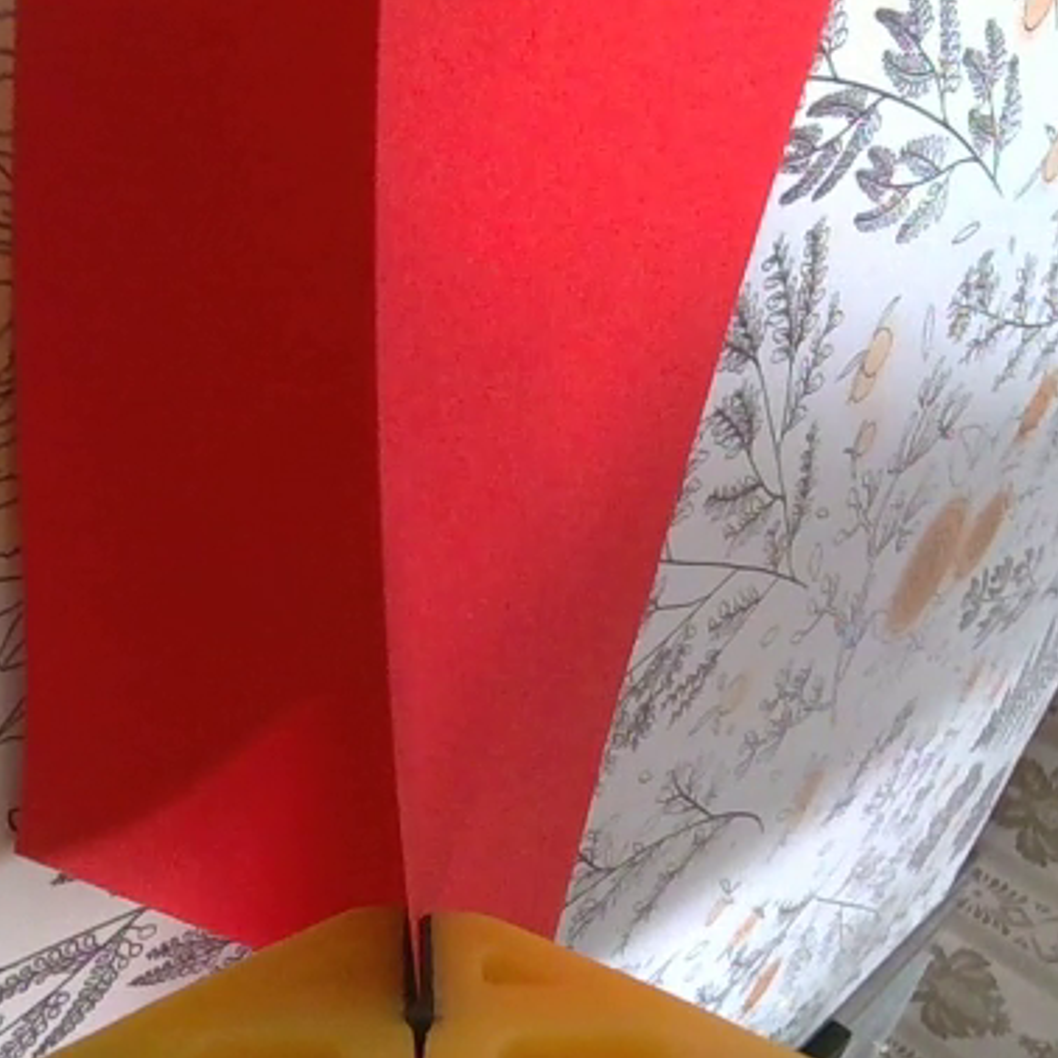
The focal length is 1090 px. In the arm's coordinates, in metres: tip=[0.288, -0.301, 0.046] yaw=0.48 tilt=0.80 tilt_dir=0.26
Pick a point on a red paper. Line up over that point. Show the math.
Red paper: pixel (396, 180)
Going straight down, the gripper lands at: (248, 824)
Offset right in the picture ≈ 0.023 m
Offset up in the picture ≈ 0.057 m
Picture right, in the arm's axes = (cos(yaw), sin(yaw)) = (cos(0.48), sin(0.48)) = (0.887, 0.462)
Picture up, in the arm's axes = (-sin(yaw), cos(yaw)) = (-0.462, 0.887)
Move = offset right × picture right + offset up × picture up = 0.023 × (0.887, 0.462) + 0.057 × (-0.462, 0.887) = (-0.006, 0.061) m
New position = tip + move = (0.288, -0.301) + (-0.006, 0.061) = (0.282, -0.240) m
Length of the move = √((-0.006)² + 0.061²) = 0.061 m
Lined up before moving (within 0.02 m)? 0.061 ≥ 0.02, so no
